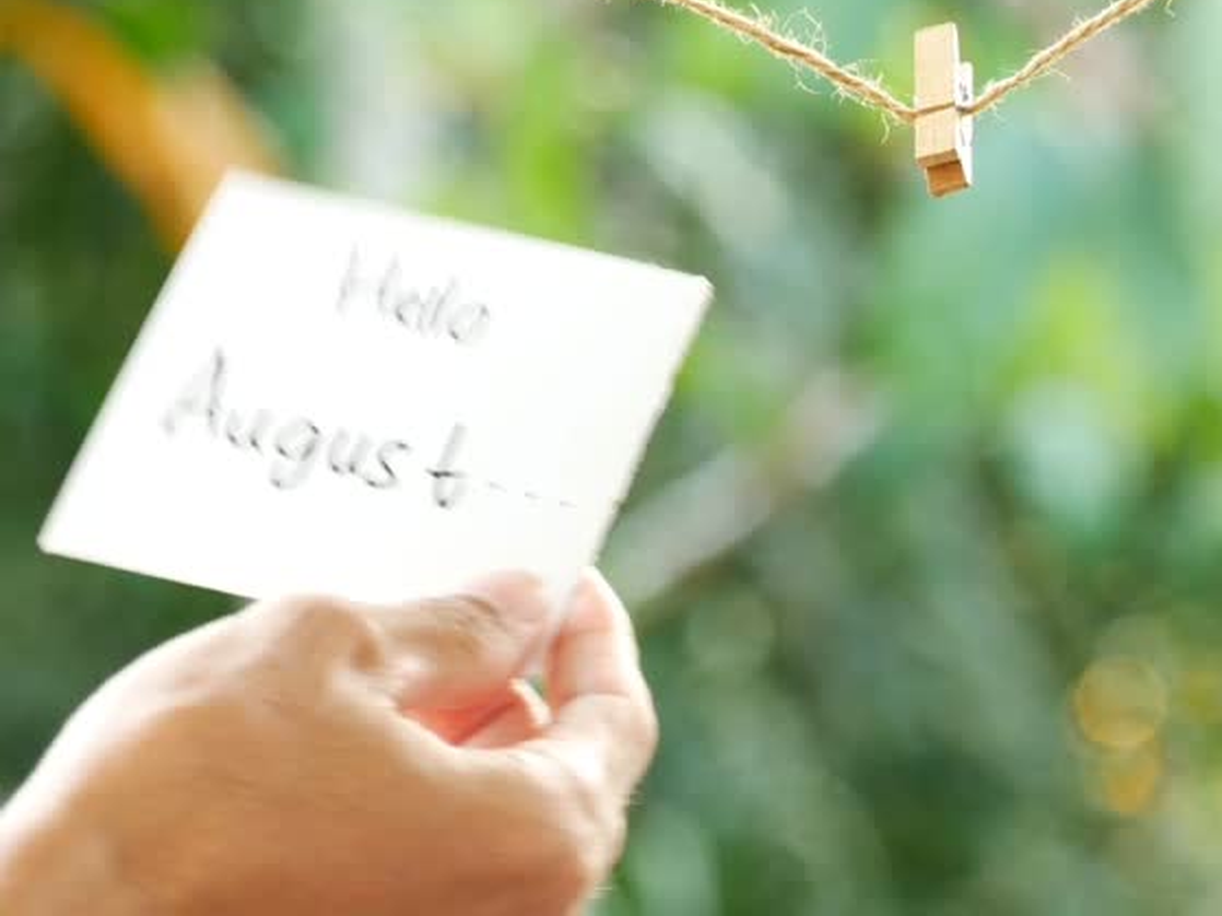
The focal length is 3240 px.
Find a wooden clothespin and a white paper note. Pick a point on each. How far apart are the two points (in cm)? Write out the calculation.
Wooden clothespin: at (943, 110), depth ≈ 58.4 cm
White paper note: at (374, 405), depth ≈ 60.2 cm
Difference in the image plane ≈ 11.8 cm
Depth difference = 60.2 - 58.4 = 1.8 cm
Straight-line distance = √(difference in the image plane² + depth difference²) = √(11.8² + 1.8²) = 11.9 cm
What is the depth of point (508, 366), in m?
0.60
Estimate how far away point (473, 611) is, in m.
0.58
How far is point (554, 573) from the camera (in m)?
0.59
